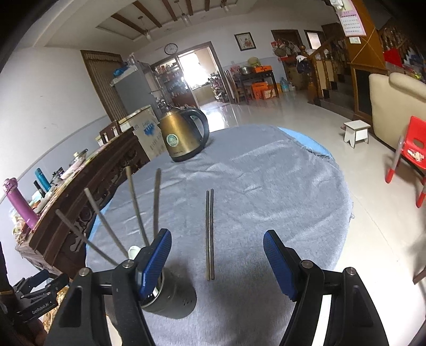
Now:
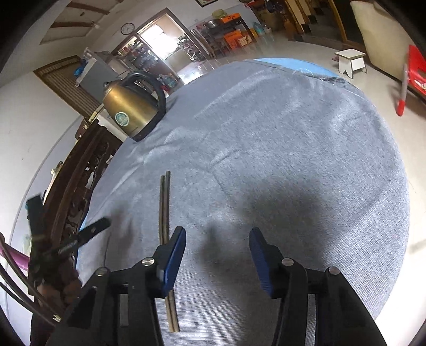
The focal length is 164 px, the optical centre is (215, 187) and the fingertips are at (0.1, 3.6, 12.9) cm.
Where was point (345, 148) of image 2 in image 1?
[316, 194]
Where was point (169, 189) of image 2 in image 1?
[213, 199]
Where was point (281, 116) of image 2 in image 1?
[288, 173]
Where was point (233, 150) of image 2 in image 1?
[259, 186]
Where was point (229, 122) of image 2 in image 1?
[256, 169]
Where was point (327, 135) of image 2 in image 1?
[309, 187]
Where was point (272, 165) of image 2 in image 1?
[279, 197]
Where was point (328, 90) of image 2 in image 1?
[317, 163]
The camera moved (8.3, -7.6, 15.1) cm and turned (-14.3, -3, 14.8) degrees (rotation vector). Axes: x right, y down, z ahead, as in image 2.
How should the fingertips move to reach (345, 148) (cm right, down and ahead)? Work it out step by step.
In image 1: (316, 194)
Lens distortion: too large to triangulate
Depth by eye: about 12.9 cm
Right of the camera: about 13.7 cm
Down from the camera: about -4.2 cm
Offset = (right, down, depth) - fingertips = (13.7, -4.2, 12.9) - (0.1, 3.6, 12.9) = (13.6, -7.8, 0.0) cm
Is that point where the fingertips would close? no
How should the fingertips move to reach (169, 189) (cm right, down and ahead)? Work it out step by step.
In image 1: (213, 199)
Lens distortion: small
Without the rotation = (213, 199) rotated by (14.3, 3, -14.8) degrees = (219, 157)
Parallax in x = 219 - 169 = 50 px
Pixels from centre = 219 - 215 = 4 px
Depth = (focal length * move right - pixels from centre * move ahead) / parallax = (164 * 8.3 - 4 * 15.1) / 50 = (1361.2 - 60.4) / 50 = 1300.8 / 50 = 26.0 cm
Right of the camera: about -7.6 cm
Down from the camera: about 0.3 cm
Offset = (right, down, depth) - fingertips = (-7.6, 0.3, 26.0) - (0.1, 3.6, 12.9) = (-7.7, -3.3, 13.1) cm
Is that point where the fingertips would close? no
